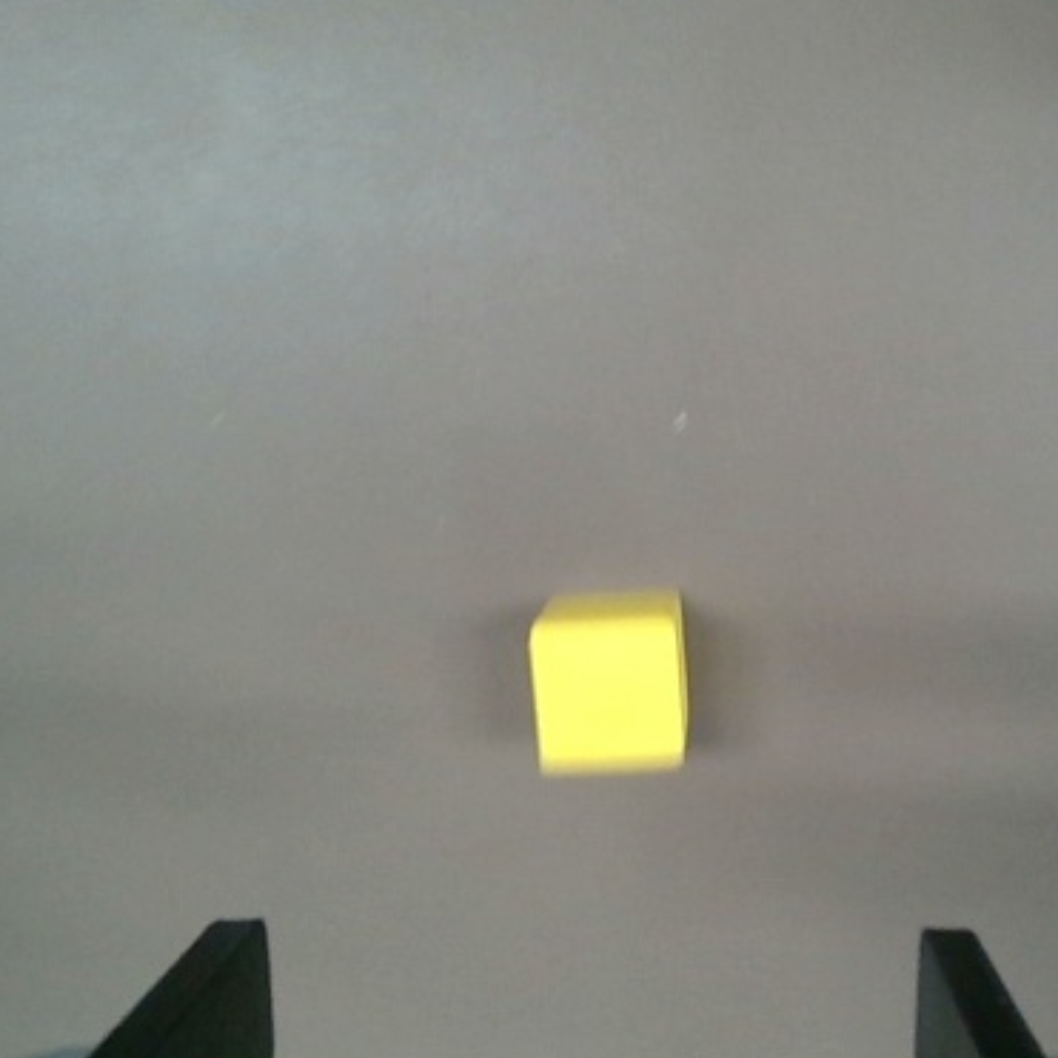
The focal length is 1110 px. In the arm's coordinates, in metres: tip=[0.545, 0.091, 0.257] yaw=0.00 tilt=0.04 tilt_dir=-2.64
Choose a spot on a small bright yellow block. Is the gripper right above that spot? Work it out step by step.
Small bright yellow block: at (608, 685)
Where the gripper would land: (662, 650)
Error right in the image ~ -0.018 m
Error up in the image ~ -0.011 m
Image right, in the arm's axes = (cos(yaw), sin(yaw)) = (cos(0.00), sin(0.00)) = (1.000, 0.000)
Image up, in the arm's axes = (-sin(yaw), cos(yaw)) = (0.000, 1.000)
Move = error right * image right + error up * image up = -0.018 * (1.000, 0.000) + (-0.011) * (0.000, 1.000) = (-0.018, -0.011) m
Target = tip + move = (0.545, 0.091) + (-0.018, -0.011) = (0.527, 0.080) m
Distance to move = sqrt((-0.018)**2 + (-0.011)**2) = 0.021 m
Lined up (within 0.02 m)? 0.021 >= 0.02, so no
